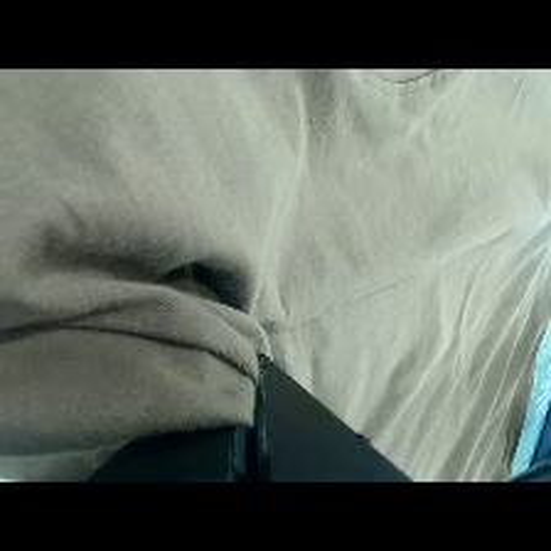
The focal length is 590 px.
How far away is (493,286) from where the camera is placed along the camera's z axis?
1.379 feet

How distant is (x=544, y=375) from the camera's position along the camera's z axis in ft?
1.951

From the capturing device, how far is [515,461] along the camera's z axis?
2.068 feet

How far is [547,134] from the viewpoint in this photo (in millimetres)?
385

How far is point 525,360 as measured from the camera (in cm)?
53.7

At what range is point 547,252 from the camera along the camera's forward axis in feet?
1.555

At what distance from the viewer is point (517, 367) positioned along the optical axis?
52.9 centimetres
